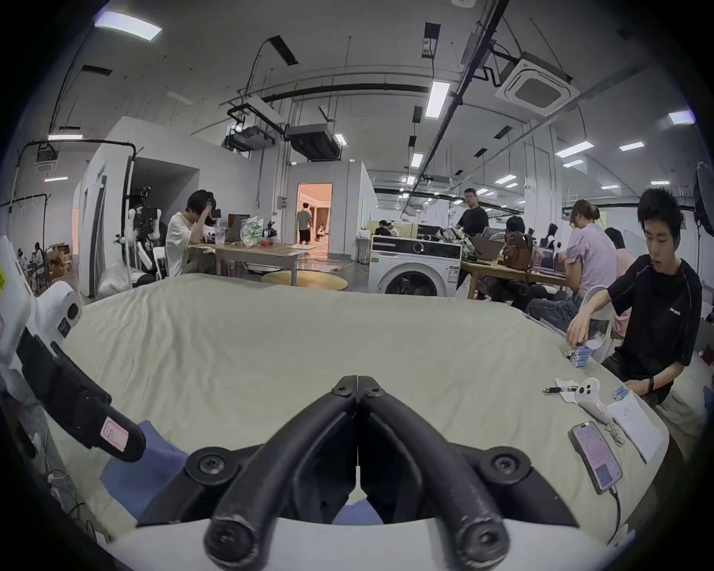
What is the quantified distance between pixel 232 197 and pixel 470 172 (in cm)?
858.7

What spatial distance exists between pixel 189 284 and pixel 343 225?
221.00 inches

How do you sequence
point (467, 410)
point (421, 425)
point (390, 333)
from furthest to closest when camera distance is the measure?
point (390, 333), point (467, 410), point (421, 425)

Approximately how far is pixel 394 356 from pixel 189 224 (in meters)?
1.767

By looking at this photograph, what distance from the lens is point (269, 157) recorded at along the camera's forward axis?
17.092 ft

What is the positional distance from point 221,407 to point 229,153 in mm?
6365

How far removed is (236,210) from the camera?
4.930 m

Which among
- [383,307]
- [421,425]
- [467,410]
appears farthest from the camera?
[383,307]

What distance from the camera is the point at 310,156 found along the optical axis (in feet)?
17.554

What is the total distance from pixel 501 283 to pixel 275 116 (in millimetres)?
5148

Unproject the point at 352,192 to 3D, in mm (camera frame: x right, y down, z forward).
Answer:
(-136, -2790, 5939)

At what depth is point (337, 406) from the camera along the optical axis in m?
0.080

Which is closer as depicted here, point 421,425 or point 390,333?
point 421,425

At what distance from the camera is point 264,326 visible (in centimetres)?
57.0

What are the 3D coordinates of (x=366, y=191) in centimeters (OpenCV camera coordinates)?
(32.8, -323.6, 679.2)

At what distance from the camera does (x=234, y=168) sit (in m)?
4.592

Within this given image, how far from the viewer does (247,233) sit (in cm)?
116.2

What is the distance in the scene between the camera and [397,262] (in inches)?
51.36

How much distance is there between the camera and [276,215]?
19.050 feet

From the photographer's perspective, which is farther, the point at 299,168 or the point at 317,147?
the point at 299,168

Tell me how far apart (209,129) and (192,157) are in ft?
7.297

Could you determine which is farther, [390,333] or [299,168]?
[299,168]

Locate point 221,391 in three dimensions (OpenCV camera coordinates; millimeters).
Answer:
(-240, 186, 294)
